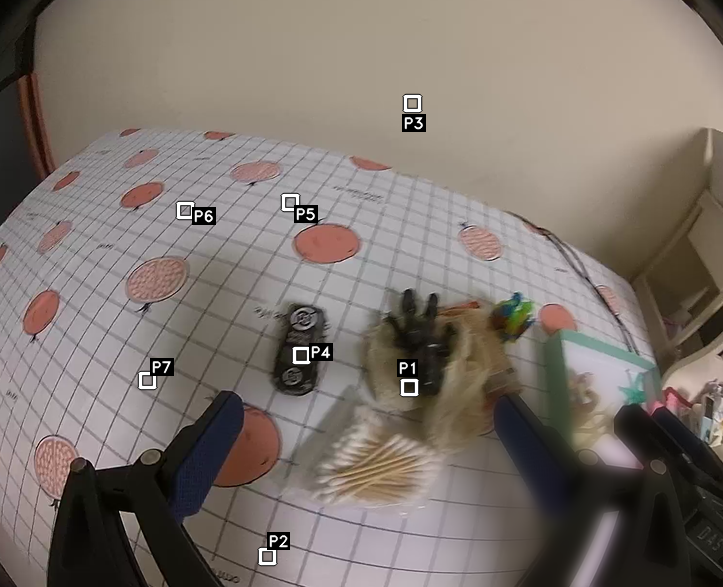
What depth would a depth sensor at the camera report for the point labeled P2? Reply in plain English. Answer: The camera is 5.0 inches from the point labeled P2.
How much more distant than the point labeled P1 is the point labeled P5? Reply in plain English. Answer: The point labeled P5 is farther by 6.3 inches.
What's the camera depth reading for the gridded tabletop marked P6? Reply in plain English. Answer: Its depth is about 12.1 inches.
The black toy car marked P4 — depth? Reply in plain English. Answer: Depth: 7.9 inches.
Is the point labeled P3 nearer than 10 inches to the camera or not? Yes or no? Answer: No
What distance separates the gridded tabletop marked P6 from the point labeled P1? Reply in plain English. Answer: The distance is about 12.6 inches.
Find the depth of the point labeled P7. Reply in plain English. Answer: Looks like 7.2 inches.
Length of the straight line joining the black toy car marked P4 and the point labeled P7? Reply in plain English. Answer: The distance is about 5.2 inches.
